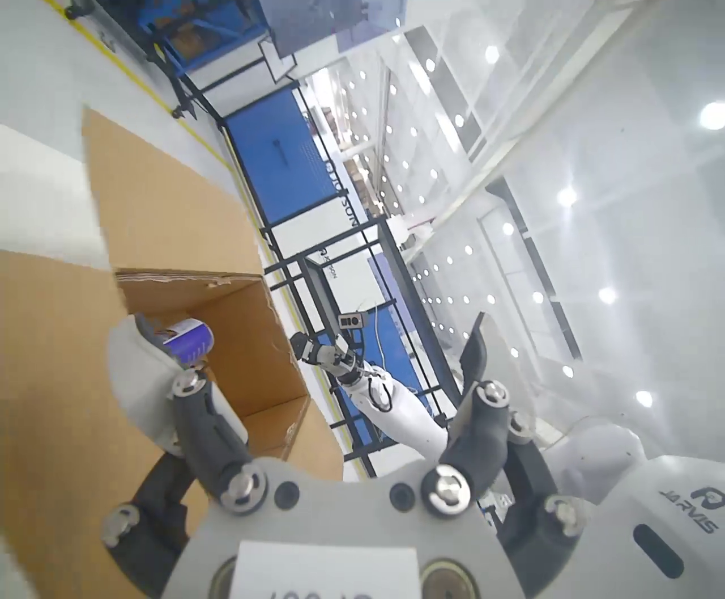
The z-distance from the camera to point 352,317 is 60 centimetres.
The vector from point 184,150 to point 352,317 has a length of 241 centimetres.
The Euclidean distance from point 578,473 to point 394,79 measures 585 centimetres.
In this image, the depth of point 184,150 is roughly 214 centimetres.
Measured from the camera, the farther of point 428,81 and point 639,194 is point 428,81.
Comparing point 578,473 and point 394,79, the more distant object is point 394,79.
